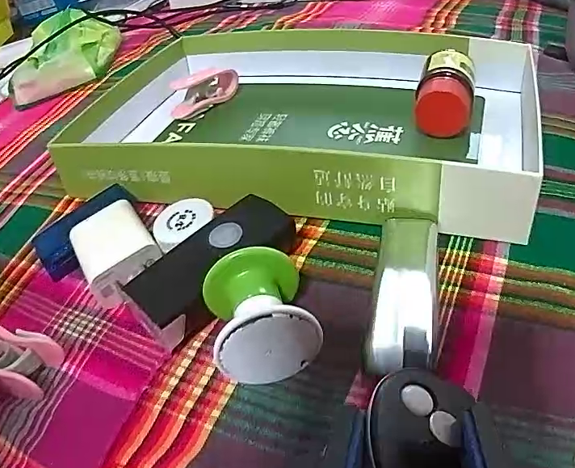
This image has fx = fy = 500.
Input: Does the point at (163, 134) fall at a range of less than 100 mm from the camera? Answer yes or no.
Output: no
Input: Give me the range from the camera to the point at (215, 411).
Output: 15.2 cm
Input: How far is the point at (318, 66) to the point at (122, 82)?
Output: 12.7 cm
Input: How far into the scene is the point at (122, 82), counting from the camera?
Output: 29.2 cm
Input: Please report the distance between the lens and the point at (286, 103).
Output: 29.8 cm
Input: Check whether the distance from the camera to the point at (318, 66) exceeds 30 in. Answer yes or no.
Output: no
